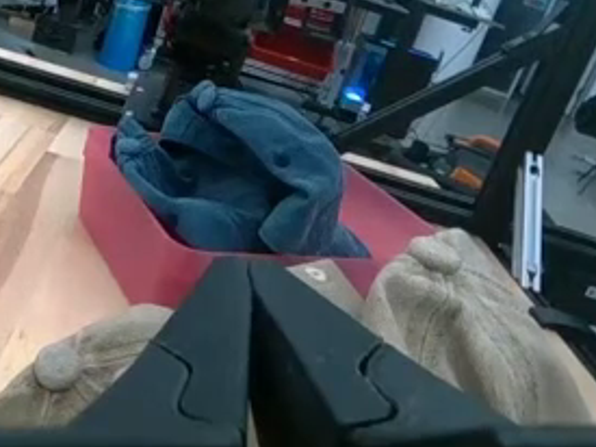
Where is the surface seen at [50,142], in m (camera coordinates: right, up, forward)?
(-0.235, 0.077, 0.638)

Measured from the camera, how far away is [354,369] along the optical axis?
0.238 ft

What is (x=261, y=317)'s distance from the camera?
0.284ft

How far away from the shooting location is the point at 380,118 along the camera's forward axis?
77.2 centimetres

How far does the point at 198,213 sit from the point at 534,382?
0.243 m

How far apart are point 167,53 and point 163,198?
36.2cm

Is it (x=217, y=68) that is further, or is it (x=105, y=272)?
(x=217, y=68)

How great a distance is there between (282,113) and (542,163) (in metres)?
0.444

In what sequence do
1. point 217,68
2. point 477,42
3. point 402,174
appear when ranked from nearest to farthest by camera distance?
point 217,68 → point 402,174 → point 477,42

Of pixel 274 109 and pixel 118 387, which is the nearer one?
pixel 118 387

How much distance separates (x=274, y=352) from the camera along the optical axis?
0.273 ft

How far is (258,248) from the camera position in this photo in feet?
1.398

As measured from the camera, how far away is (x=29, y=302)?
0.404 metres

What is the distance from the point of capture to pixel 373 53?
4515mm

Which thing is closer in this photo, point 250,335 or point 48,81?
point 250,335

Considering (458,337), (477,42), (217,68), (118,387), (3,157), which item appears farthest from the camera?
(477,42)

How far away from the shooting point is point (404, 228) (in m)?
0.595

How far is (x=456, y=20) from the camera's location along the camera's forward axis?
4.223m

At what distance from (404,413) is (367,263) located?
413mm

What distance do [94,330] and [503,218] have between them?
0.641m

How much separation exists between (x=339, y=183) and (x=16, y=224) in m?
0.230

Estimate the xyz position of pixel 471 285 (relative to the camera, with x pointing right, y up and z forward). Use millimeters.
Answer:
(52, -18, 228)

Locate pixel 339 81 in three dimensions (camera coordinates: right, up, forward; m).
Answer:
(0.254, 0.930, 4.629)
